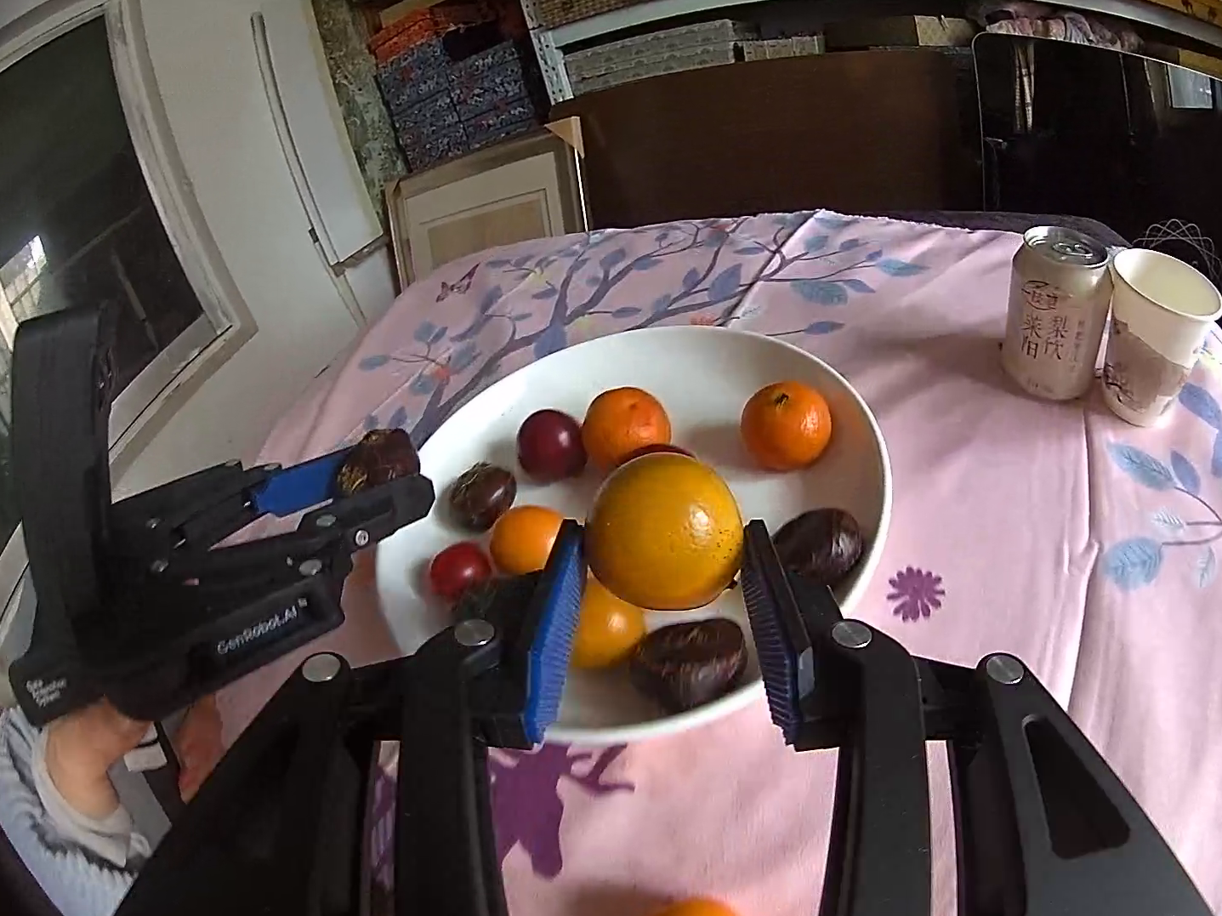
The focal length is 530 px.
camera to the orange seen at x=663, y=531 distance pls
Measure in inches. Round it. 4
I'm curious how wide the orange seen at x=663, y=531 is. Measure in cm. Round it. 3
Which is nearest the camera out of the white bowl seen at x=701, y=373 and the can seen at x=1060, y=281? can
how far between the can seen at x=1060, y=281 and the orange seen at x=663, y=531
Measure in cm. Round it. 25
